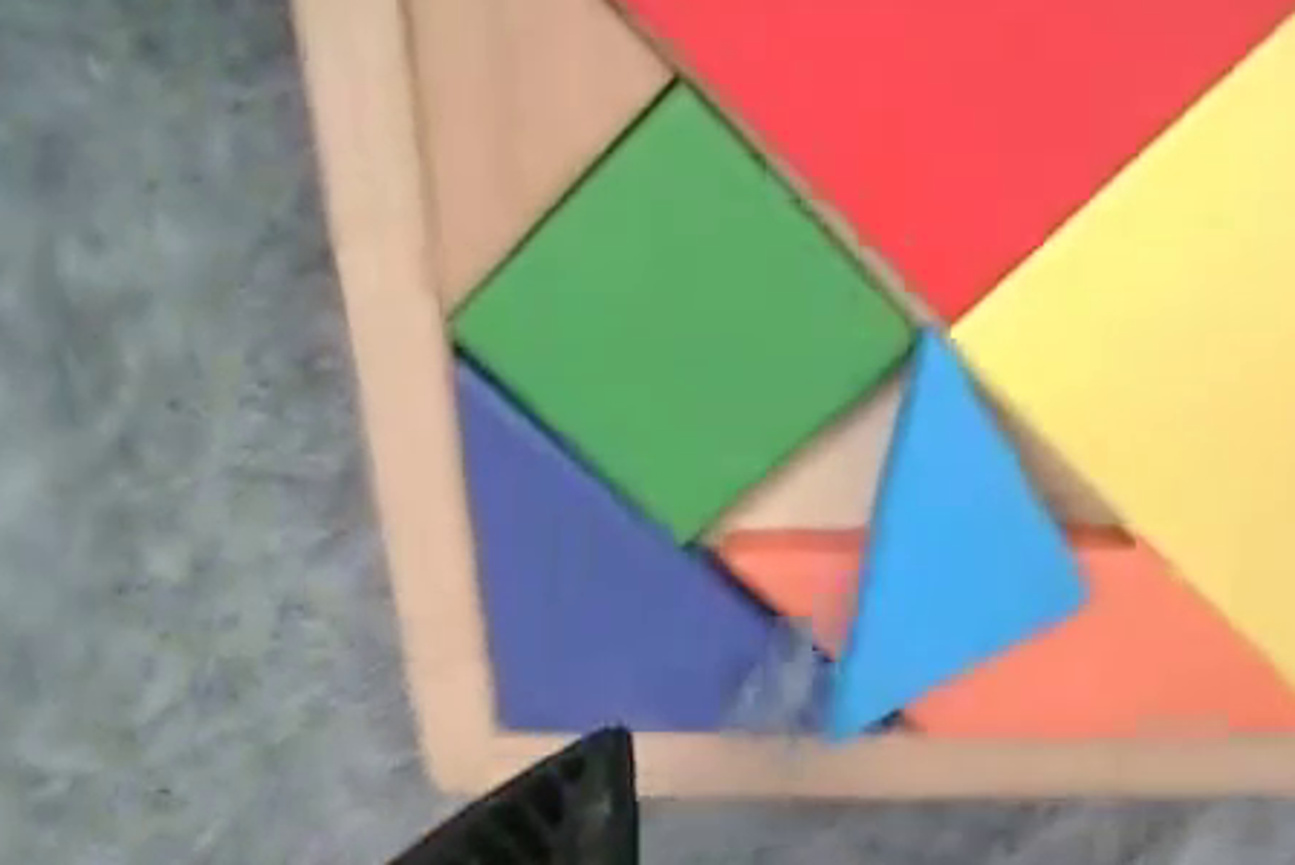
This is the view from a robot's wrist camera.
Suppose a hand passes sideways just in front of the lens, blocking the green square earlier than the big red triangle at (978, 21). From which side, left or right, did it enter?
Left

Which object has less sideways clearance from the picture's right border, the light blue triangle at (955, 554) or the dark blue triangle at (576, 597)?
The light blue triangle

If the green square were mistakenly moved to exactly where the big red triangle at (978, 21) is, would it shift to the right or left?
Right

Suppose the dark blue triangle at (576, 597) stays put and the light blue triangle at (955, 554) gets nudged toward it. Seen from the camera, does the light blue triangle at (955, 554) slide right or left?
Left

Discarding the one that sits higher in the picture, which of the dark blue triangle at (576, 597) or the green square is kept?
The dark blue triangle

After rotating the image 180 degrees, would the light blue triangle at (955, 554) be shown lower than the big red triangle at (978, 21)?
No

